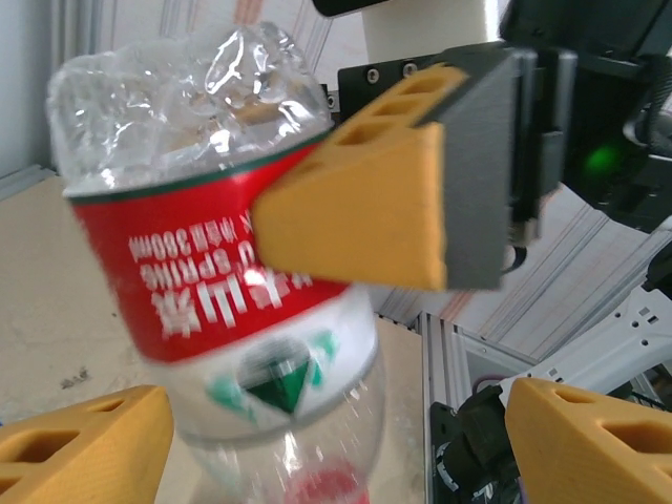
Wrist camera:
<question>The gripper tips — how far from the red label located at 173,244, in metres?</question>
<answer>0.050 m</answer>
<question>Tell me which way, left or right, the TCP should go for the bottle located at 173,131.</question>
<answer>Left</answer>
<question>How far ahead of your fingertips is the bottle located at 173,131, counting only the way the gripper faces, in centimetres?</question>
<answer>1.0 cm</answer>
